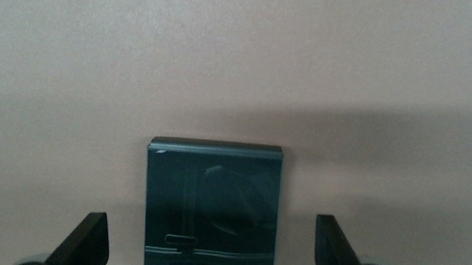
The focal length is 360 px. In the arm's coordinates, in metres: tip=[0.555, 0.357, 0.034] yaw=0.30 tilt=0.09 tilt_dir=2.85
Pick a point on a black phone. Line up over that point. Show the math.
Black phone: pixel (213, 194)
Where the gripper would land: (221, 203)
Offset right in the picture ≈ -0.005 m
Offset up in the picture ≈ 0.005 m
Picture right, in the arm's axes = (cos(yaw), sin(yaw)) = (cos(0.30), sin(0.30)) = (0.955, 0.296)
Picture up, in the arm's axes = (-sin(yaw), cos(yaw)) = (-0.296, 0.955)
Move = offset right × picture right + offset up × picture up = -0.005 × (0.955, 0.296) + 0.005 × (-0.296, 0.955) = (-0.006, 0.003) m
Goal = tip + move = (0.555, 0.357) + (-0.006, 0.003) = (0.549, 0.360) m
Length of the move = √((-0.006)² + 0.003²) = 0.007 m
Already lined up (within 0.02 m)? 0.007 < 0.02, so yes
